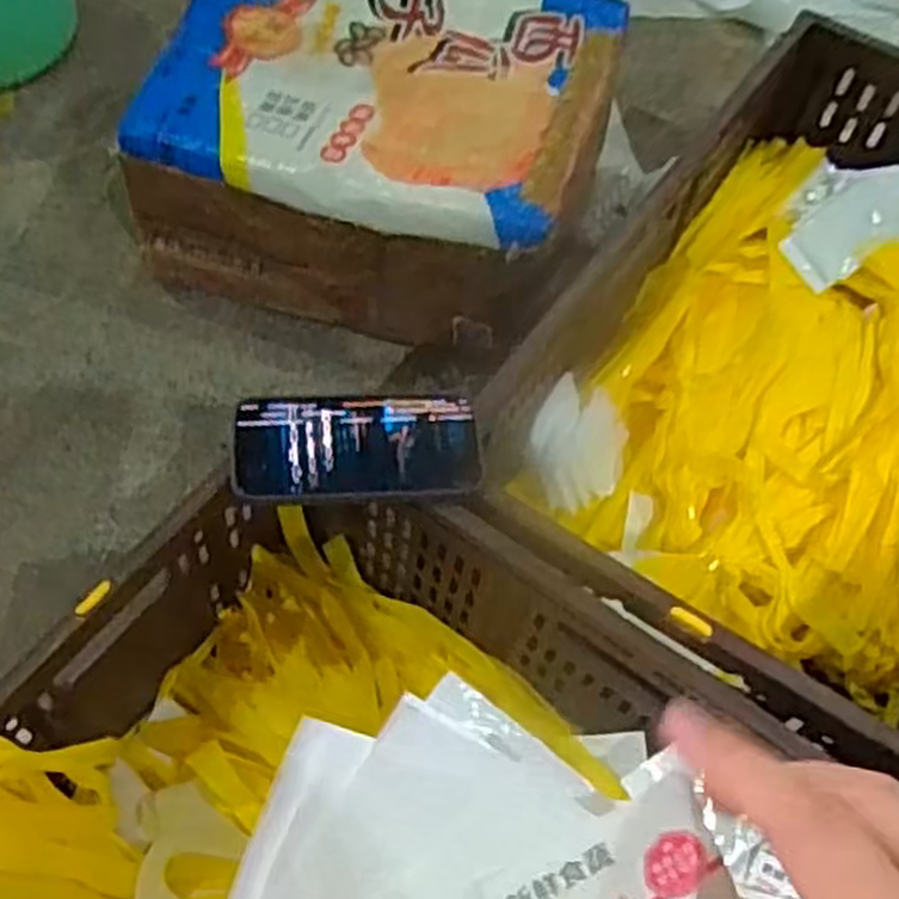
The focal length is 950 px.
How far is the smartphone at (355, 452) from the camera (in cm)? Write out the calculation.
Edge pixels: (230, 452), (480, 447)
Actual size across the line of sight ≈ 16.7 cm
Size in the image = √((480 − 230)² + (452 − 447)²) = 250 px
Distance from the camera = focal length × actual size / size in the image = 950 × 16.7 / 250 = 63.5 cm
